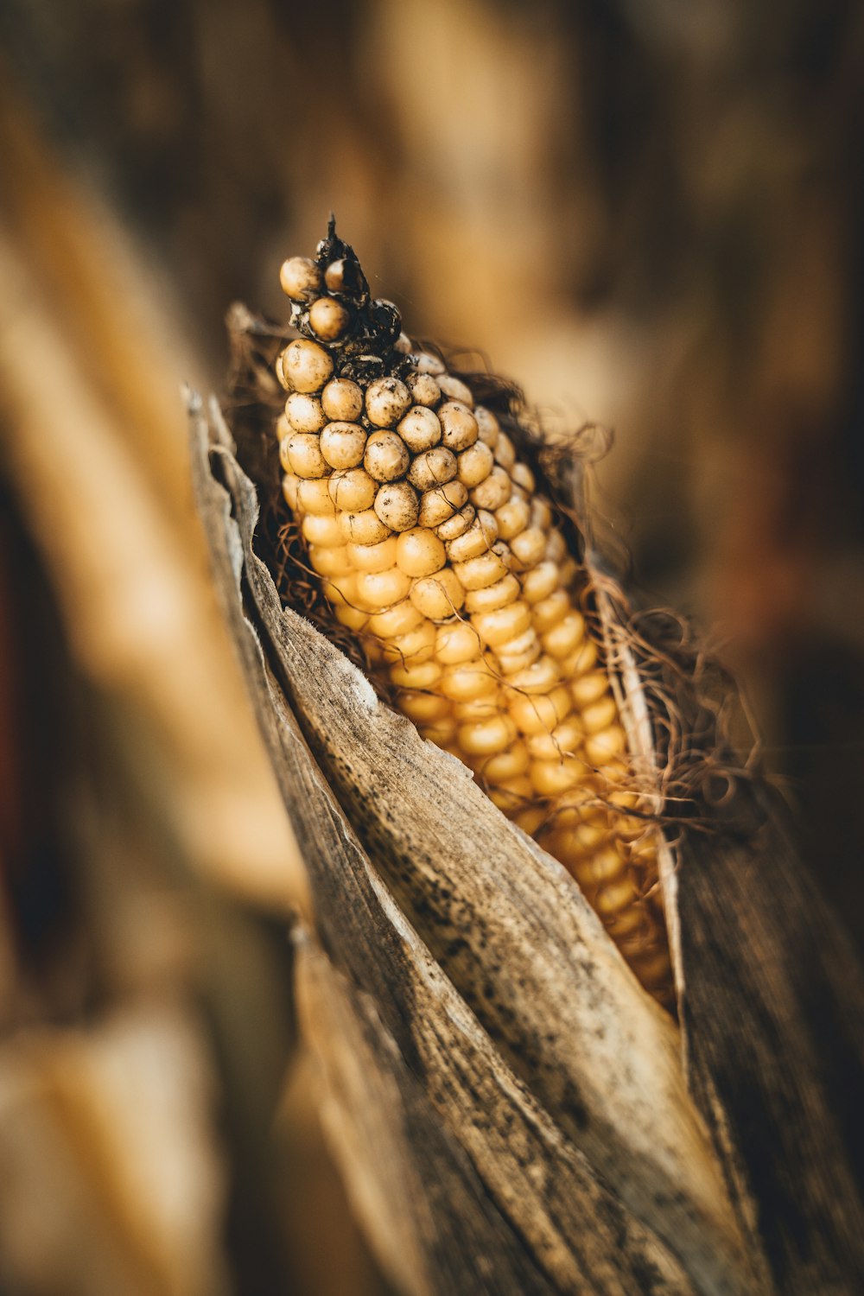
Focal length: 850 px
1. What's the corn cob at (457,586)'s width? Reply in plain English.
The span of the corn cob at (457,586) from edge to edge is 1.4 inches.
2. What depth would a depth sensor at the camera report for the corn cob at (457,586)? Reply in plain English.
The range from the camera to the corn cob at (457,586) is 5.2 inches.
